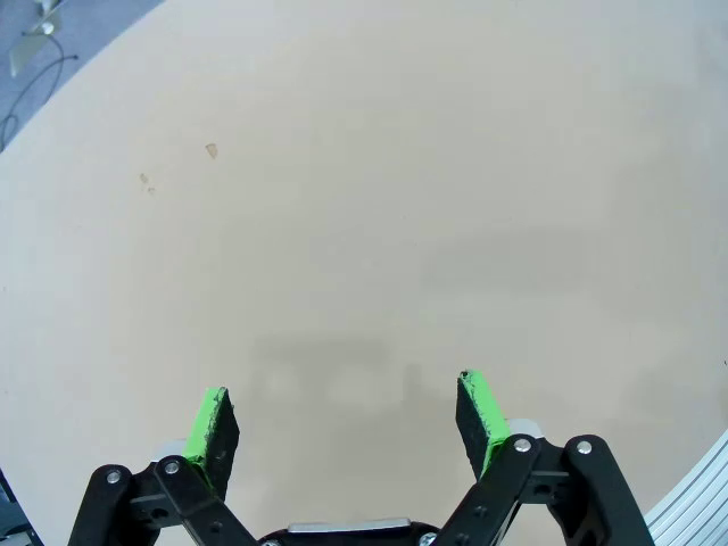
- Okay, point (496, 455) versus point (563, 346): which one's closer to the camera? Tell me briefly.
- The nearer one is point (496, 455).
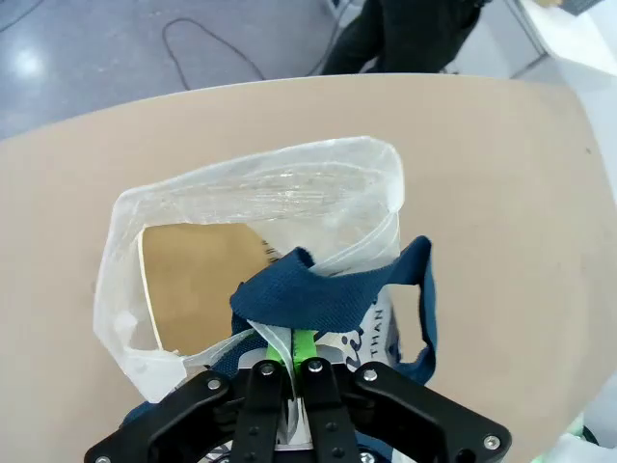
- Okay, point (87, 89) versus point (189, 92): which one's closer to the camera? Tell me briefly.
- The nearer one is point (189, 92).
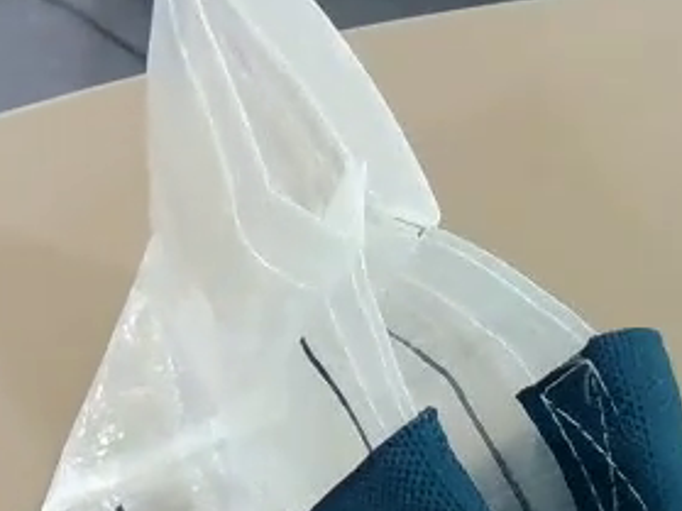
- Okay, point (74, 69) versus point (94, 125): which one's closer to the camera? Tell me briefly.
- The nearer one is point (94, 125).
